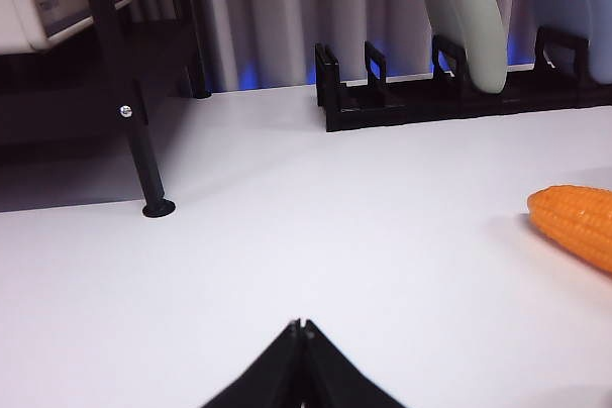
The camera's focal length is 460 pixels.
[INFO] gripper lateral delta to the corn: Right 18.0 centimetres.
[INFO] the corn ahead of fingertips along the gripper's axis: 17.2 centimetres.
